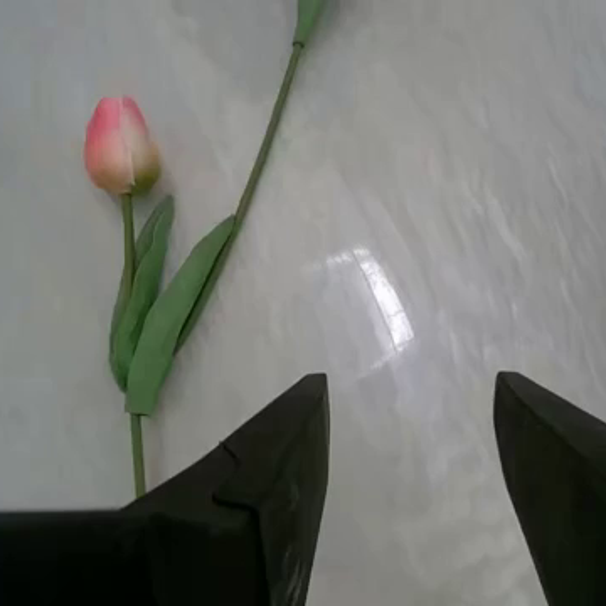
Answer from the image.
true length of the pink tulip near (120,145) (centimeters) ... 4.4
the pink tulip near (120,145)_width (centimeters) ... 3.1
